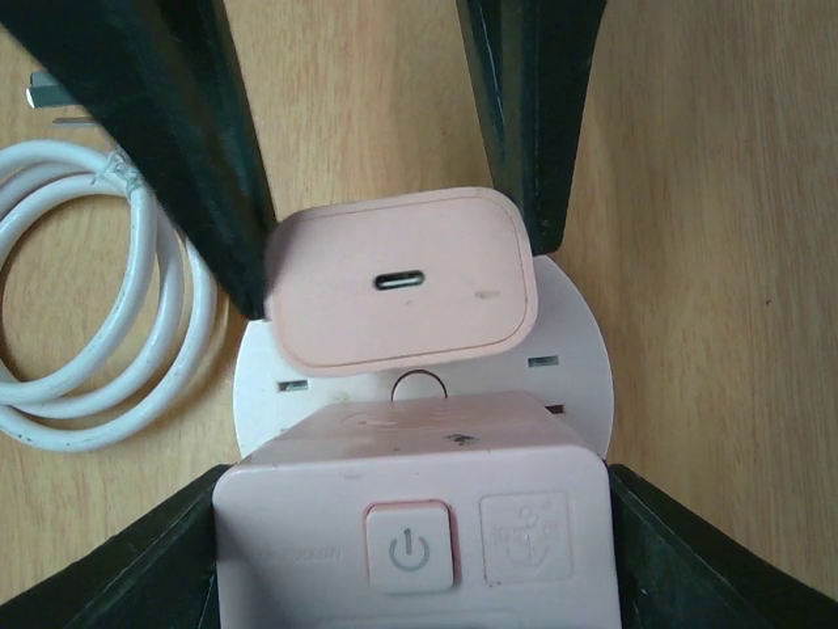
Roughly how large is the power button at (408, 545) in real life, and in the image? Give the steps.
True size ≈ 1.2 cm
Opposite edges: (406, 504), (412, 593)
Apparent size = √((412 - 406)² + (593 - 504)²) = 89 px
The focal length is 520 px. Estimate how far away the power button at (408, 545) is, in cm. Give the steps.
Depth = focal length × true size / apparent size = 520 × 1.2 / 89 = 7.0 cm
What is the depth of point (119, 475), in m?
0.171
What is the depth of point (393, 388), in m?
0.136
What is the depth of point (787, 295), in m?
0.160
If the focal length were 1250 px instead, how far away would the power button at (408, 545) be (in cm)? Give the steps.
Depth = focal length × true size / apparent size = 1250 × 1.2 / 89 = 16.9 cm
